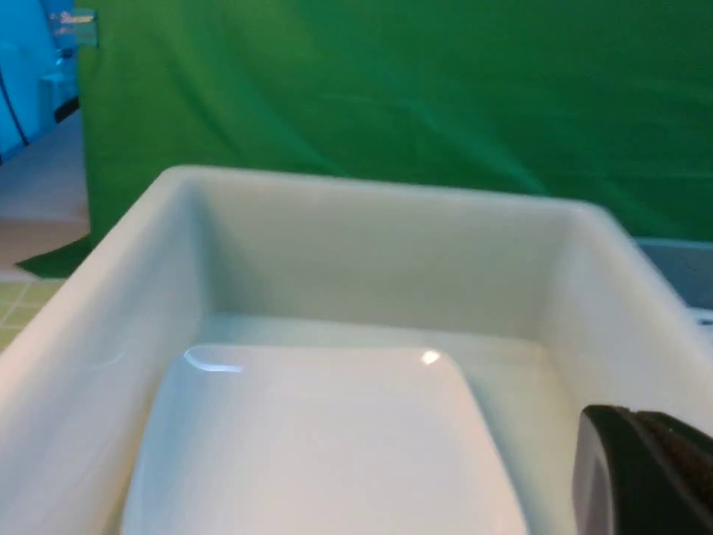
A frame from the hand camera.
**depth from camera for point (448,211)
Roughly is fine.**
0.57 meters

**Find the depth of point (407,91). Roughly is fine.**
0.60 meters

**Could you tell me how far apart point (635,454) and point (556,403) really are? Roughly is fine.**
0.47 meters

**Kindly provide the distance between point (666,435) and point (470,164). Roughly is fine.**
0.56 meters

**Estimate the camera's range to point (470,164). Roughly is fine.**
0.64 meters

